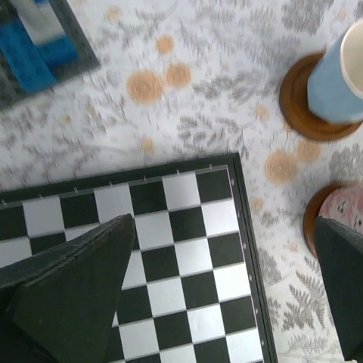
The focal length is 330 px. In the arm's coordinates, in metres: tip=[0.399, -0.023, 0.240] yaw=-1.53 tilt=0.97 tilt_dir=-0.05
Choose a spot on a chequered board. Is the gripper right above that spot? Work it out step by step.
Chequered board: at (156, 249)
Where the gripper would land: (201, 219)
Offset right in the picture ~ -0.046 m
Offset up in the picture ~ -0.033 m
Picture right, in the arm's axes = (cos(yaw), sin(yaw)) = (cos(-1.53), sin(-1.53)) = (0.041, -0.999)
Picture up, in the arm's axes = (-sin(yaw), cos(yaw)) = (0.999, 0.041)
Move = offset right * picture right + offset up * picture up = -0.046 * (0.041, -0.999) + (-0.033) * (0.999, 0.041) = (-0.035, 0.045) m
Goal = tip + move = (0.399, -0.023) + (-0.035, 0.045) = (0.364, 0.022) m
Distance to move = sqrt((-0.035)**2 + 0.045**2) = 0.057 m
Lined up (within 0.02 m)? 0.057 >= 0.02, so no
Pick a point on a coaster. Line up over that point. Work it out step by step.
Coaster: at (295, 102)
Where the gripper would land: (201, 219)
Offset right in the picture ~ 0.110 m
Offset up in the picture ~ 0.136 m
Picture right, in the arm's axes = (cos(yaw), sin(yaw)) = (cos(-1.53), sin(-1.53)) = (0.041, -0.999)
Picture up, in the arm's axes = (-sin(yaw), cos(yaw)) = (0.999, 0.041)
Move = offset right * picture right + offset up * picture up = 0.110 * (0.041, -0.999) + 0.136 * (0.999, 0.041) = (0.140, -0.104) m
Goal = tip + move = (0.399, -0.023) + (0.140, -0.104) = (0.539, -0.127) m
Distance to move = sqrt(0.140**2 + (-0.104)**2) = 0.174 m
Lined up already (within 0.02 m)? 0.174 >= 0.02, so no
